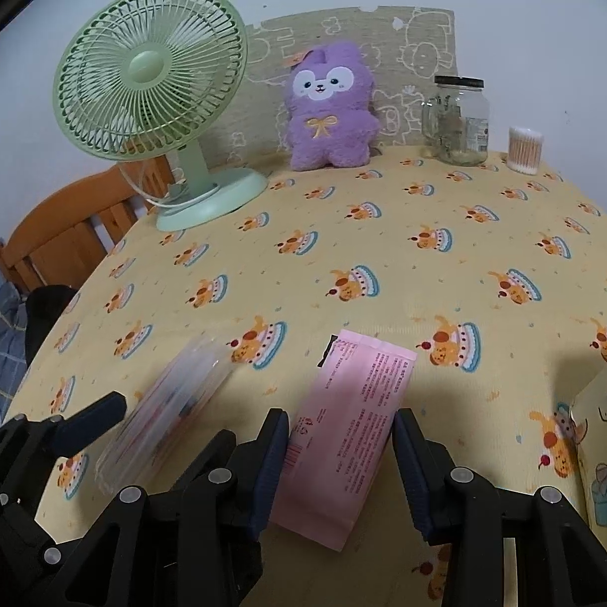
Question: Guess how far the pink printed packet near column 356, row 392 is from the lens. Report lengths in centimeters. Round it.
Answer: It's roughly 13cm from the lens.

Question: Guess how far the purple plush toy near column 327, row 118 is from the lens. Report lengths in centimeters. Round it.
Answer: It's roughly 34cm from the lens.

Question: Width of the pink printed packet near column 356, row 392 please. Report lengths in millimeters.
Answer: Probably around 38mm.

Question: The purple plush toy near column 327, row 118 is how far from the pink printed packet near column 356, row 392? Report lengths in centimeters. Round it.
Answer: I'd say 39cm.

